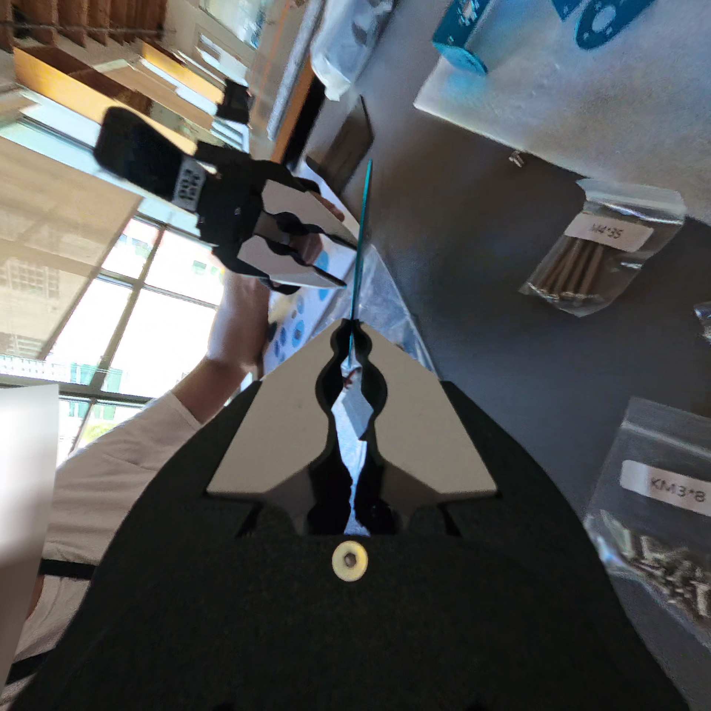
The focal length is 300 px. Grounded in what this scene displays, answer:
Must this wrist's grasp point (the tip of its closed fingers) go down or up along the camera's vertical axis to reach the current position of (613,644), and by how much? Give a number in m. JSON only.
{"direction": "down", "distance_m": 0.058}

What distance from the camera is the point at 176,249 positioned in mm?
3320

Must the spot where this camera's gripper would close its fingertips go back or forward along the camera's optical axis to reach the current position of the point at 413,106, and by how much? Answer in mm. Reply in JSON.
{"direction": "forward", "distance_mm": 139}

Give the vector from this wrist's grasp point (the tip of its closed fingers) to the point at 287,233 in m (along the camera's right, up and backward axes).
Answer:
(-0.064, 0.101, -0.132)

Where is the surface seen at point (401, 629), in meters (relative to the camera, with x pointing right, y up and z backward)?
(0.007, -0.039, -0.042)

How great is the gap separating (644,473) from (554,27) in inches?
9.44

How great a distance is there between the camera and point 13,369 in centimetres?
163.3

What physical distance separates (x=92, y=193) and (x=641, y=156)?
3.928 m

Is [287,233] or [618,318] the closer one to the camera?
[618,318]

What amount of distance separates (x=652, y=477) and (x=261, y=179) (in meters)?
0.297

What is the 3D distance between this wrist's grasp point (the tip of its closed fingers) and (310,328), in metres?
0.237

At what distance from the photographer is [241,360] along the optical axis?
0.511 m

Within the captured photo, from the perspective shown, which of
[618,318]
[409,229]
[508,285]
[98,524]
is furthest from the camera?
[98,524]

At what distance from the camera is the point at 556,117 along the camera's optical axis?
15.9 cm

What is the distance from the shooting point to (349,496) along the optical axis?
23.1 centimetres

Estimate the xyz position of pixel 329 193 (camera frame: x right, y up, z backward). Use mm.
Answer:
(-37, 228, -421)

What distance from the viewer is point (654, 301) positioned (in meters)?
0.112

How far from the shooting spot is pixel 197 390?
19.19 inches

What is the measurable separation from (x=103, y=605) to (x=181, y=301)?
3.265 meters

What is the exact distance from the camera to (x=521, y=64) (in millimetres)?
185

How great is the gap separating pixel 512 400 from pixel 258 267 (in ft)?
0.693

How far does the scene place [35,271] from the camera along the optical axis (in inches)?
76.37

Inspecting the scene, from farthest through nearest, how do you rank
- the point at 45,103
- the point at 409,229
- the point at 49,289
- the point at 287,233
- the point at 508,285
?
the point at 45,103
the point at 49,289
the point at 287,233
the point at 409,229
the point at 508,285

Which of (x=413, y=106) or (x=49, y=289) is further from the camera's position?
(x=49, y=289)

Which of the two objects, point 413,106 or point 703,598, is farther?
point 413,106

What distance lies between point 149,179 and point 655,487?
32.2 centimetres

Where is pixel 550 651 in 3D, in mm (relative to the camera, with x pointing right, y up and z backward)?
(27, -40, -41)
